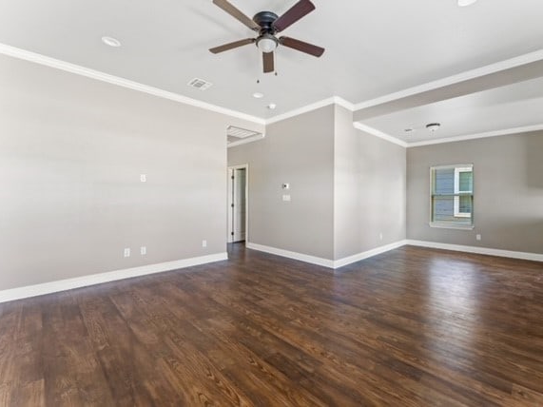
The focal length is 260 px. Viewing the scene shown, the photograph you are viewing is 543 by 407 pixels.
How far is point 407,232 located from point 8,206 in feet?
26.2

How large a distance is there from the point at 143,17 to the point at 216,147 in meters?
2.65

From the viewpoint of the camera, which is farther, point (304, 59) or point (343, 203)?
point (343, 203)

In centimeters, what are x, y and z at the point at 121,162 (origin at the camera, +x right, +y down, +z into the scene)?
(-227, -63, 407)

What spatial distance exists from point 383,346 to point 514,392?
33.1 inches

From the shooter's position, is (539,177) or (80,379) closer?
(80,379)

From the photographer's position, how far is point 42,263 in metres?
3.49

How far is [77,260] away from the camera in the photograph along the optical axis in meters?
3.73

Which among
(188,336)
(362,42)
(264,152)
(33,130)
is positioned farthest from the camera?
(264,152)

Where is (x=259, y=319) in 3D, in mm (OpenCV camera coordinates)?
(-121, 1214, 2711)

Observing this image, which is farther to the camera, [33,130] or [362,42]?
[33,130]

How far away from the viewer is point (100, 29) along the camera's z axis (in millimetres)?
2857

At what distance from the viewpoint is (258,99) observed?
467cm

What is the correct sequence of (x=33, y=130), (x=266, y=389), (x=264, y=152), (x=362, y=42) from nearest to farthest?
(x=266, y=389)
(x=362, y=42)
(x=33, y=130)
(x=264, y=152)

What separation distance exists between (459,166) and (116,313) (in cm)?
747

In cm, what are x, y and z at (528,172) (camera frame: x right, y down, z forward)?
(541, -65, 518)

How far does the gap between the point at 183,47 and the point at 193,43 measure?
172 millimetres

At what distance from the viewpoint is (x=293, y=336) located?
2373 millimetres

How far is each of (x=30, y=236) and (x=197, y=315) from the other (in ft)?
7.91

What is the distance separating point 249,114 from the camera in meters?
5.57

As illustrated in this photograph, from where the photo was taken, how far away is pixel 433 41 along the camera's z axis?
2.81 meters

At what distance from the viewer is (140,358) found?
82.5 inches

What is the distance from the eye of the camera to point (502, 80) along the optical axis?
10.4 feet
